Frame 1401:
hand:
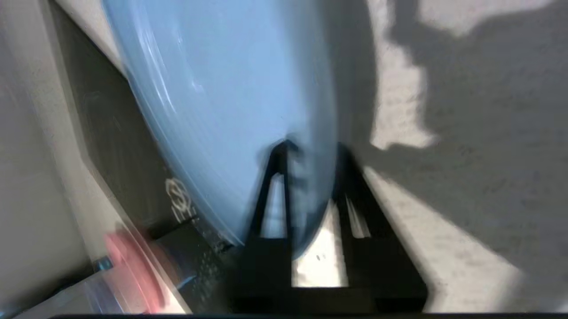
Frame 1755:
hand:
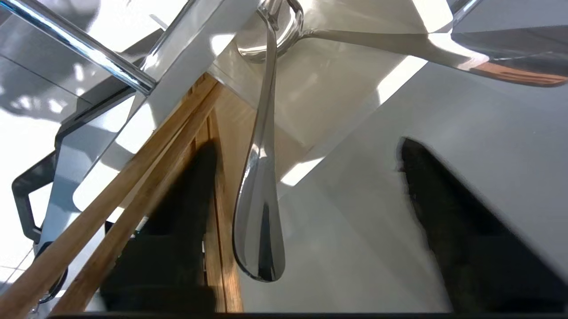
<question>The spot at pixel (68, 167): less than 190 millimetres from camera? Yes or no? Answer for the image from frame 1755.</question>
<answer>no</answer>
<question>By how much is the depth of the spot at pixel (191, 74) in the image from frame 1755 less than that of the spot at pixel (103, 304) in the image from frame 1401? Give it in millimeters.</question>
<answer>411 millimetres</answer>
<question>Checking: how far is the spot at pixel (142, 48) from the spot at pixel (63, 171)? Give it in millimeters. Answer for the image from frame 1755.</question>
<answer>around 318 millimetres</answer>
